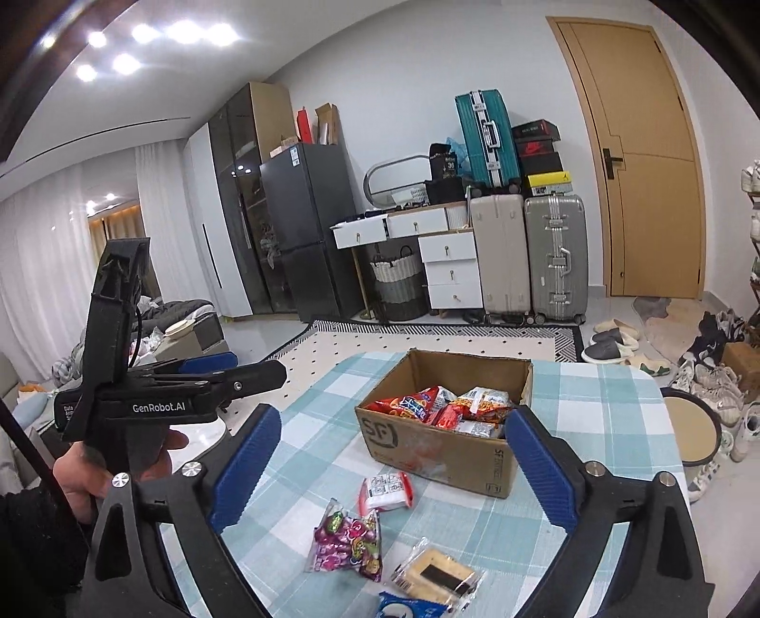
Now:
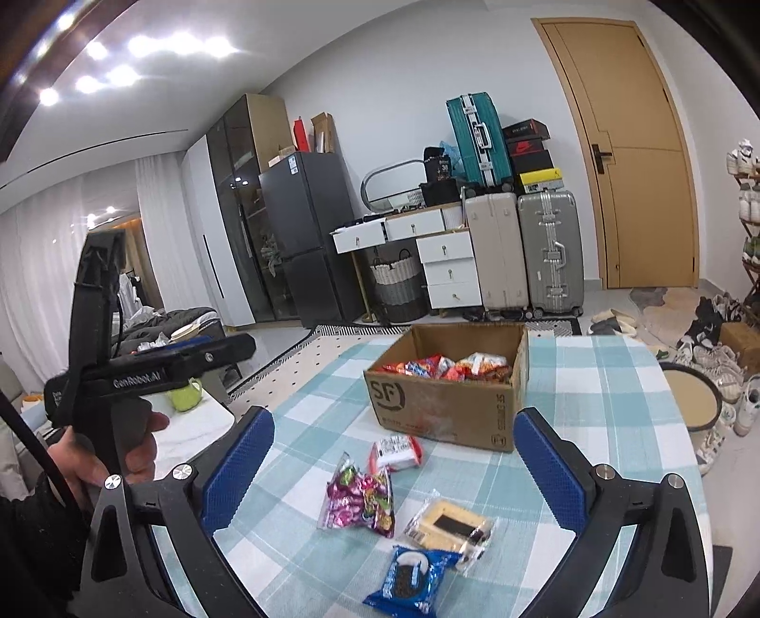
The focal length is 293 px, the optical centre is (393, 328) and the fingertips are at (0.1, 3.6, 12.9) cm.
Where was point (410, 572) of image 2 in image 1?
out of view
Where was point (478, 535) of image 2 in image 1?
[464, 588]
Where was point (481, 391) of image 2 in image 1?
[478, 444]
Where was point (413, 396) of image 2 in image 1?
[406, 439]
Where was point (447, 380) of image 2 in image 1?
[442, 426]
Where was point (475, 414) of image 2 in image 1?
[471, 461]
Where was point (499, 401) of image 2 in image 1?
[497, 455]
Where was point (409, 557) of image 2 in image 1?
[394, 609]
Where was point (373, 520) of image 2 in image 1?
[361, 564]
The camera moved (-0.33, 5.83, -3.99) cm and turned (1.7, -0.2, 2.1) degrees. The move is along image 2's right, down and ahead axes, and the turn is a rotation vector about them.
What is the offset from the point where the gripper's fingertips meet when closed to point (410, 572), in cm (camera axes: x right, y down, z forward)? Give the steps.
Match in image 1: out of view, so can't triangulate
Depth by eye ≈ 20.0 cm
Right of the camera ≈ 1.6 cm
Down from the camera ≈ 22.6 cm
Offset = (right, down, depth) − fingertips = (1.6, 22.6, 20.0) − (0.1, 3.6, 12.9) = (1.5, 19.0, 7.1) cm
Would closing now pinch that exact spot? no
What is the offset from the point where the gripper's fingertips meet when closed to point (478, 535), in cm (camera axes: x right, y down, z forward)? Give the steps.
Match in image 1: (464, 588)
Lens distortion: too large to triangulate
Depth by eye ≈ 23.6 cm
Right of the camera ≈ 8.7 cm
Down from the camera ≈ 21.4 cm
Offset = (right, down, depth) − fingertips = (8.7, 21.4, 23.6) − (0.1, 3.6, 12.9) = (8.6, 17.8, 10.7) cm
Would closing now pinch that exact spot? no
